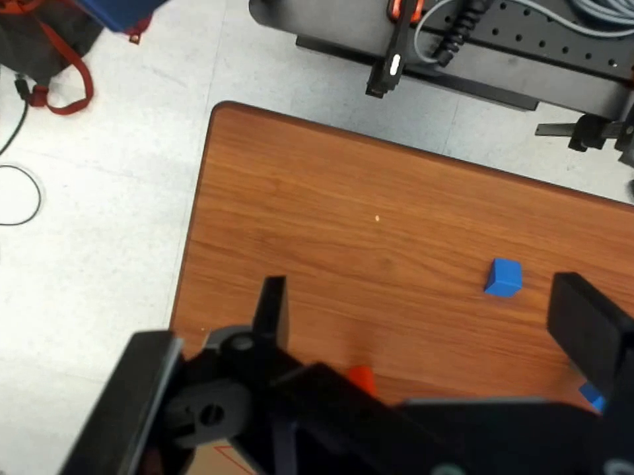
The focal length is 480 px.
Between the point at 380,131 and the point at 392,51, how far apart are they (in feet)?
2.49

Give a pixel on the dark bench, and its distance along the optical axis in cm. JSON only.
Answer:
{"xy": [325, 30], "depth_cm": 51.1}

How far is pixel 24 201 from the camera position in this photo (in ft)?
4.46

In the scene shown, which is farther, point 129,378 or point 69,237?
point 69,237

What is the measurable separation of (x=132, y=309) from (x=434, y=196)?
45.32 inches

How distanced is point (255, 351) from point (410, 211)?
0.42 metres

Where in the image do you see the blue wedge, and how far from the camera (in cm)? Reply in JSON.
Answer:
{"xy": [504, 276], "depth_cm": 50.7}

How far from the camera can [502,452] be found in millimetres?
82

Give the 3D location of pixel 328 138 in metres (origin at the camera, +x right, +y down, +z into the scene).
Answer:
(0.012, -0.102, 0.502)

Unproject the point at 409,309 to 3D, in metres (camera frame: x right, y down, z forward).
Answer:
(0.104, 0.081, 0.537)

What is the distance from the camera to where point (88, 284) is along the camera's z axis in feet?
4.62

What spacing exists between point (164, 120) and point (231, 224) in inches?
33.91

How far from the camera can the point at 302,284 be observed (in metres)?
0.54

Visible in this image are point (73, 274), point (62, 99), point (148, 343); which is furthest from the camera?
point (73, 274)

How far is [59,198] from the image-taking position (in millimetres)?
1350

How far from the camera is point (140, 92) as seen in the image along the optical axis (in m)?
1.26

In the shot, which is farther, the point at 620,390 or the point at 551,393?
the point at 551,393

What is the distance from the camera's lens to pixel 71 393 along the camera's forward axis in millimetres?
1499

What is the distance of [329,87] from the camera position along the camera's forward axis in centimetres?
122.4
